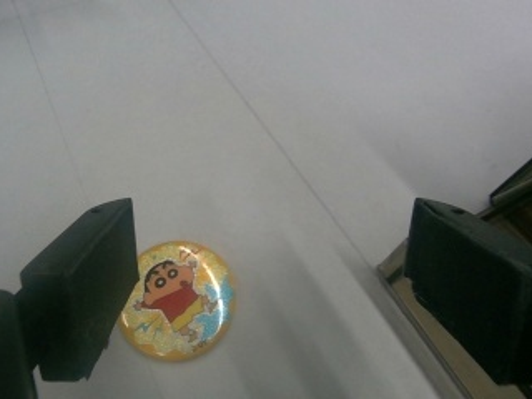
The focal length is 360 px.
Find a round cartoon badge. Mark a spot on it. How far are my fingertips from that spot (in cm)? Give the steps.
Where the fingertips would meet: pixel (267, 220), depth ≈ 11.2 cm
Round cartoon badge: pixel (178, 308), depth ≈ 12.9 cm
Ahead = object depth − fingertip depth = 12.9 − 11.2 = 1.7 cm
Right of the fingertips ≈ -3.0 cm
Down from the fingertips ≈ 3.3 cm
Straight-line distance = √(ahead² + right² + down²) = √(1.7² + (-3.0)² + 3.3²) = 4.8 cm
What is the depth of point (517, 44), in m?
0.227
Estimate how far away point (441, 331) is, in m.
0.128
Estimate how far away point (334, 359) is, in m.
0.128
